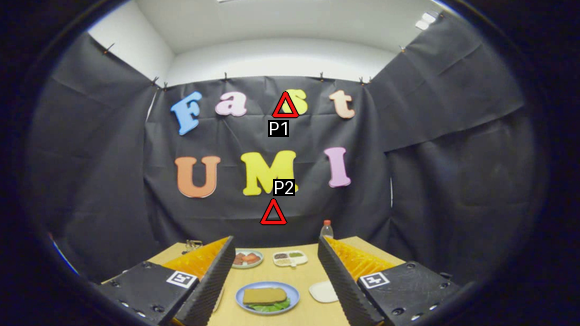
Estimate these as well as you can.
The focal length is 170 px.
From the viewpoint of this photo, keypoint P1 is 1198 millimetres away.
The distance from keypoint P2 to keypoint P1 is 868 millimetres.
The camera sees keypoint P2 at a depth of 1044 millimetres.
